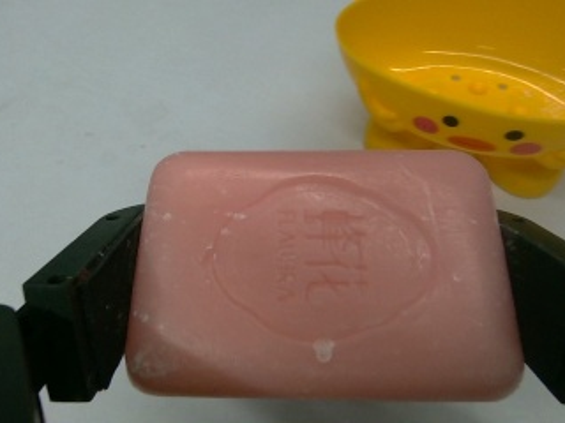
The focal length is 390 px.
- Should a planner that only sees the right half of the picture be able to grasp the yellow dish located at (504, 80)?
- yes
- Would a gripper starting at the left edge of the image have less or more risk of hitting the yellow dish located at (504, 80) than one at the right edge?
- less
